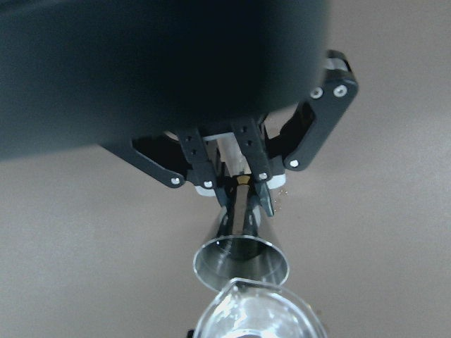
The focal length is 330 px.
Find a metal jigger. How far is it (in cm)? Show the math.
Position in the image: (240, 249)
Edges: (193, 260), (269, 226)
Size in the image = √((269 − 193)² + (260 − 226)²) = 83 px
Real size ≈ 4.4 cm
Distance from the camera = focal length × real size / size in the image = 330 × 4.4 / 83 = 17.5 cm
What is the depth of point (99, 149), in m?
0.348
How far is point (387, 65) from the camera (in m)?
0.311
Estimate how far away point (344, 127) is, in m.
0.324
